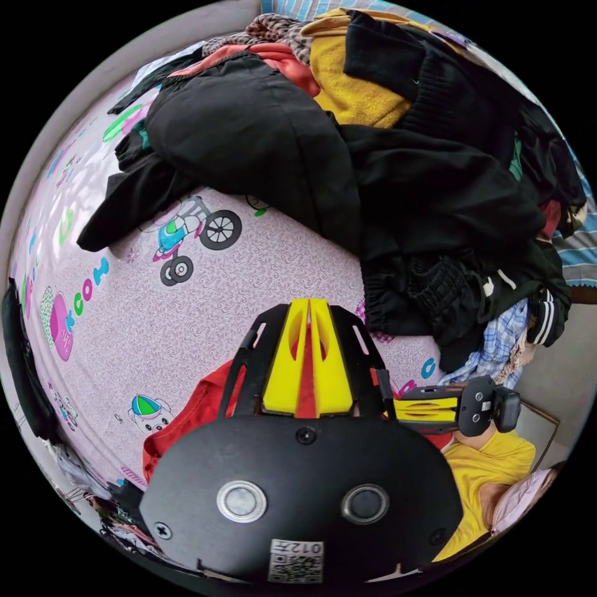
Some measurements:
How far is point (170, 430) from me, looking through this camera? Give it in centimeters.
roughly 19.9 centimeters

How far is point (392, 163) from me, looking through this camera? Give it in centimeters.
roughly 15.6 centimeters

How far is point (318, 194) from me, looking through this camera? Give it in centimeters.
roughly 17.2 centimeters

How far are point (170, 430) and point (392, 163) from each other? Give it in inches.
roughly 20.3 inches

